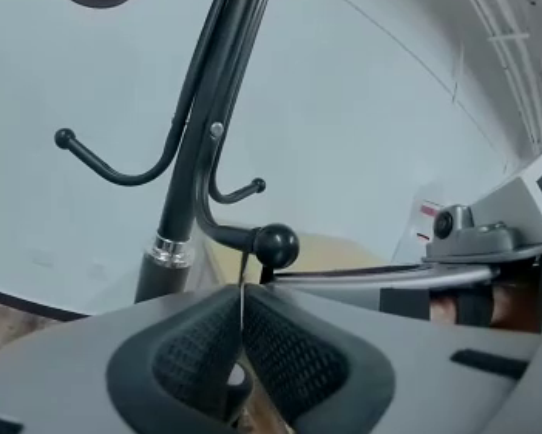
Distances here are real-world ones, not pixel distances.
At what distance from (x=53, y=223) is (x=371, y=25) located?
223.8cm

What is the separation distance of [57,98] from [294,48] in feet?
3.927

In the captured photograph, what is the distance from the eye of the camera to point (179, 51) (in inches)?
32.36

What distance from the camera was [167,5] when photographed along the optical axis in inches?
28.11

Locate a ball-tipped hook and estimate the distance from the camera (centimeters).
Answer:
(277, 241), 12.4 centimeters

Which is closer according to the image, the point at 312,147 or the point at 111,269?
the point at 111,269

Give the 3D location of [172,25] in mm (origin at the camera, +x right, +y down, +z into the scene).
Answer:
(-429, -847, 761)

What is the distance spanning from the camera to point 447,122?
1962 mm

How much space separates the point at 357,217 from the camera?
5.449 feet

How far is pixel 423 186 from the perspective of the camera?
199.8 centimetres

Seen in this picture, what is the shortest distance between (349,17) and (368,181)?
111.7cm

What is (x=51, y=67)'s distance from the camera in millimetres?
590

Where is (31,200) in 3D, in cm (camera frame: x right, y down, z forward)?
(-106.2, -2.5, 73.6)

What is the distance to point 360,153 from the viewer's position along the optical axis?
1496mm

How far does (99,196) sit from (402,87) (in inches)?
83.33

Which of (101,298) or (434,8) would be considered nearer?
(101,298)

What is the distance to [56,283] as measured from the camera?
90.5 cm

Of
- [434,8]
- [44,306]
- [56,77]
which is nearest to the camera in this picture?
[56,77]
